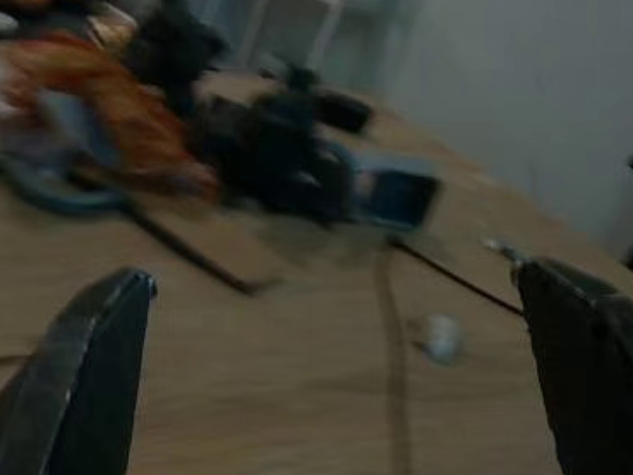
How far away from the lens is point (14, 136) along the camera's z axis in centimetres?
41.5

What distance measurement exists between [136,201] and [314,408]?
17.0cm

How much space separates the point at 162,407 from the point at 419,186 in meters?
0.293

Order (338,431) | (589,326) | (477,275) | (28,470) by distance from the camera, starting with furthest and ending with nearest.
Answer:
(477,275)
(338,431)
(589,326)
(28,470)

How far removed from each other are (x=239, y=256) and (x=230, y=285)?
21 millimetres

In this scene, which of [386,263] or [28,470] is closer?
[28,470]

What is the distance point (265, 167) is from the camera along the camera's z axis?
18.93 inches

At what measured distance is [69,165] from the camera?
0.419m

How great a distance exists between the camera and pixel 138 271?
0.337ft

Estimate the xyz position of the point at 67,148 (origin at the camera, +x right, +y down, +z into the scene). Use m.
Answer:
(-0.153, -0.054, 0.417)

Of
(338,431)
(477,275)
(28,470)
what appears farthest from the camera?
(477,275)

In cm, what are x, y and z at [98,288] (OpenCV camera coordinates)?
(-3.0, 0.7, 9.5)

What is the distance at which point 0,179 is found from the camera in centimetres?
40.0

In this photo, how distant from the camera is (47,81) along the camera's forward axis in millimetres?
412

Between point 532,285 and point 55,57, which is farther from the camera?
point 55,57

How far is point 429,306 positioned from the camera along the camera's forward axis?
457 mm

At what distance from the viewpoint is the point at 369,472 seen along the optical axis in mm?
305

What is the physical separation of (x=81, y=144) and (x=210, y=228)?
3.72 inches

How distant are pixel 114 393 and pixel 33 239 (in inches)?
11.80

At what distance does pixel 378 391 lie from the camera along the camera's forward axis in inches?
14.03

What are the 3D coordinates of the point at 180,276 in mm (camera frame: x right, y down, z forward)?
(-75, 21, 383)
